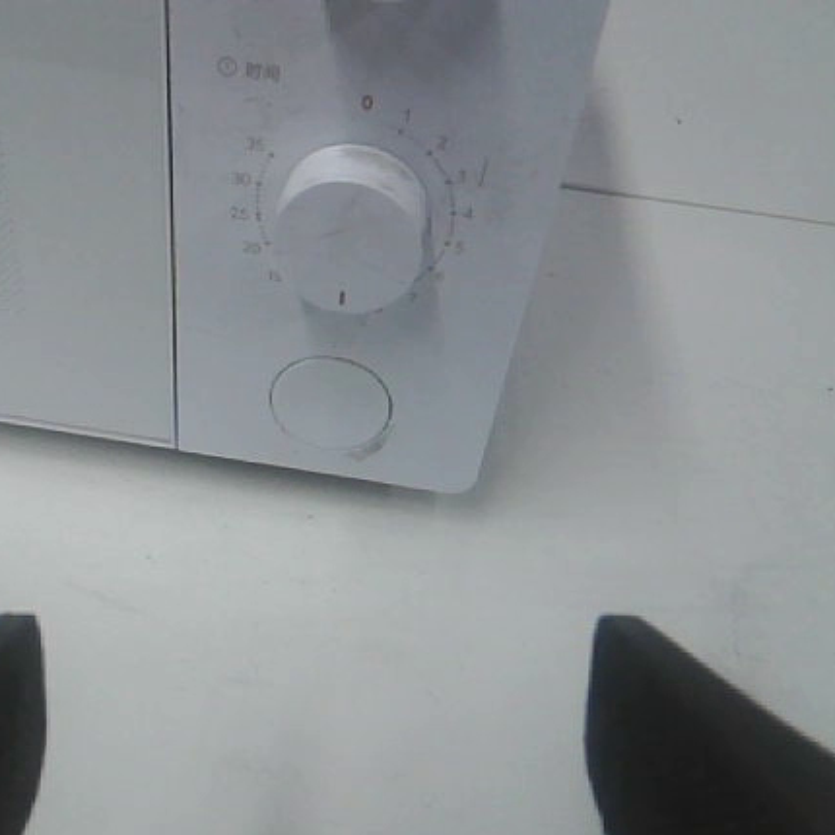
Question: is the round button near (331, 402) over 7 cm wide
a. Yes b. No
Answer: b. No

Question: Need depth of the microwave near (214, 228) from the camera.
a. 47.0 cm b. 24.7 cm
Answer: b. 24.7 cm

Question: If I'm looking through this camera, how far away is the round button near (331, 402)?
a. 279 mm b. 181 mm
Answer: a. 279 mm

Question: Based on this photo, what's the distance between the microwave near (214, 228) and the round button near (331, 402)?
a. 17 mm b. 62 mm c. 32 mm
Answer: b. 62 mm

